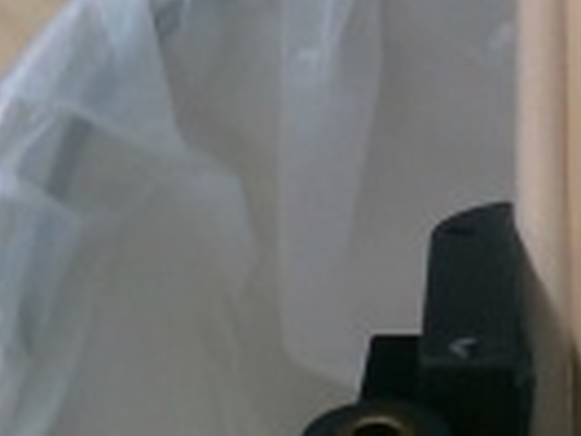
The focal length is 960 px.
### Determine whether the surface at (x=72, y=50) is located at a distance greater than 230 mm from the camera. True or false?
false

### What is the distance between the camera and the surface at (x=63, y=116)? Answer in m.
0.162

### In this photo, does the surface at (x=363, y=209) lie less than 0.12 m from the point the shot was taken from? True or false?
false

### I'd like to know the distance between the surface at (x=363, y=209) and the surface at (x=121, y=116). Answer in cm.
7.8

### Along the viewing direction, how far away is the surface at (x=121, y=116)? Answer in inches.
6.7

